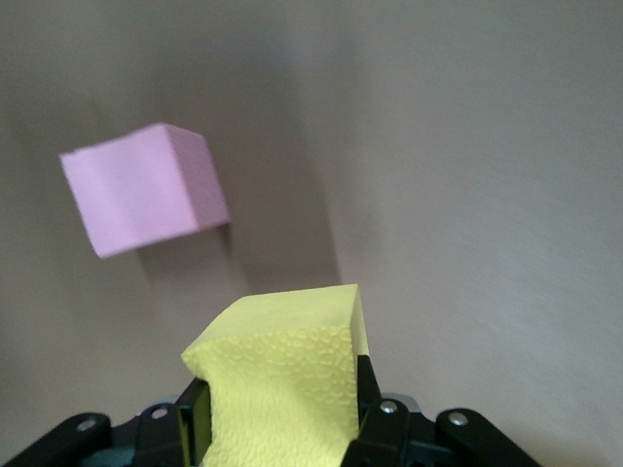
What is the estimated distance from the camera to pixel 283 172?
24.5 cm

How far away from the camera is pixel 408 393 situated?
25.1 centimetres

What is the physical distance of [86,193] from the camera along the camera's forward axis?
20.4 centimetres

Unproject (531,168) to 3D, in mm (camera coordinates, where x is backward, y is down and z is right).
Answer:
(-214, -38, 125)

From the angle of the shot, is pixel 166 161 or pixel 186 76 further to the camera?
pixel 186 76

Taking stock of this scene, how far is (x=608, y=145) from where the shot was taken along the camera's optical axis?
0.204 meters

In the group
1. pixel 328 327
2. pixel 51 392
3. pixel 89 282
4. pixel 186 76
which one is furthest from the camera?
pixel 51 392

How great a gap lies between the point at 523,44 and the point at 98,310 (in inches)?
13.43

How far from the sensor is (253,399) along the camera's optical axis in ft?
0.426

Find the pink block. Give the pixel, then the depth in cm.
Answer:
[146,189], 19.9 cm

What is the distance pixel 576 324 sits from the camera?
0.221 meters

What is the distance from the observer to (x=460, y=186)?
22.3 centimetres

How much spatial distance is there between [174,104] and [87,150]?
0.242ft

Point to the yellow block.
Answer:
[281, 379]

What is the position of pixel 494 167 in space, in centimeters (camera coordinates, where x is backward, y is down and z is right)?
(-21.8, -3.9, 10.5)

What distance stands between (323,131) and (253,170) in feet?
0.173

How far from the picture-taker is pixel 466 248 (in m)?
0.228

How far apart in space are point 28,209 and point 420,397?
1.067ft

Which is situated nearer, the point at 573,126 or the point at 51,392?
the point at 573,126
